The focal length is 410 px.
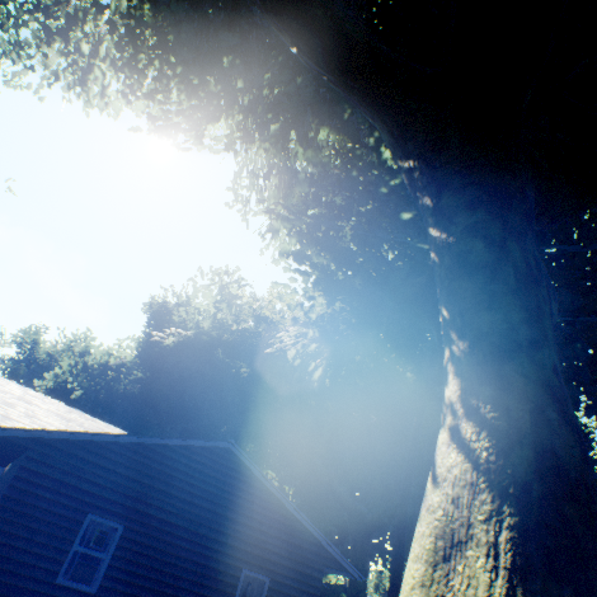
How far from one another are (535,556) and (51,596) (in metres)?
10.5

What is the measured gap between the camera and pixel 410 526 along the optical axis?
82.1ft

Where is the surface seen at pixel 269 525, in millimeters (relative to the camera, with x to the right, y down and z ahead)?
(-976, 7467, 13045)

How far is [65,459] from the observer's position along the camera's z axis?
10214mm

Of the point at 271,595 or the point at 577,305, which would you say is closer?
the point at 271,595

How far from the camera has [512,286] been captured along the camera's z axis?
7.84 m

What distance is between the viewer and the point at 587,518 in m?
5.53

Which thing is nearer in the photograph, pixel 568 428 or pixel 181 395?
pixel 568 428

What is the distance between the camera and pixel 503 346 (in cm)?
714

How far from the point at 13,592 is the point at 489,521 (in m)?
10.4

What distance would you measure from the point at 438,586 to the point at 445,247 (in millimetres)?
6262

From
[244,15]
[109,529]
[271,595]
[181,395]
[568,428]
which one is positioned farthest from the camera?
[181,395]

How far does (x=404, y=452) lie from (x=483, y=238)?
14.7 meters

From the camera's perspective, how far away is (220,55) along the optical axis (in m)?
14.2

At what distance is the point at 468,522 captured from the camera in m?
5.81

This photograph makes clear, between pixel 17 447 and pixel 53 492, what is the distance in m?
2.27

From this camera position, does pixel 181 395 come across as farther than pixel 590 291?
Yes

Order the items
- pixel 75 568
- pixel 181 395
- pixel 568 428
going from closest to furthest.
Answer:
pixel 568 428
pixel 75 568
pixel 181 395

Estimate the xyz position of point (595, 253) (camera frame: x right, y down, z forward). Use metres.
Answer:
(10.54, -1.57, 15.64)

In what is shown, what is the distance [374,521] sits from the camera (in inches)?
1003

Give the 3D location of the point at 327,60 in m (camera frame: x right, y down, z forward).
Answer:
(0.67, -6.00, 10.62)

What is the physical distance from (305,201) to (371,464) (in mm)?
12880

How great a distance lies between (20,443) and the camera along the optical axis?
32.3ft
